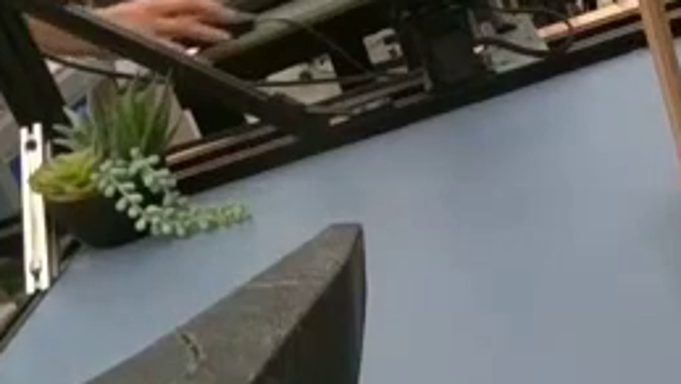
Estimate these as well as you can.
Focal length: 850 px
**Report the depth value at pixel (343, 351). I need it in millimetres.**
94 mm

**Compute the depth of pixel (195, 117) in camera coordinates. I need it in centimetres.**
85.0 cm

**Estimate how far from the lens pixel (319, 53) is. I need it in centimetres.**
112.5 cm

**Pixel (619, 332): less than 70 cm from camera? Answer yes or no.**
yes

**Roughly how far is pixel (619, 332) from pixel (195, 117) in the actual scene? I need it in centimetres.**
55.5 cm

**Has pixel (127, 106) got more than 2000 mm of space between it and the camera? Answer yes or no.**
no

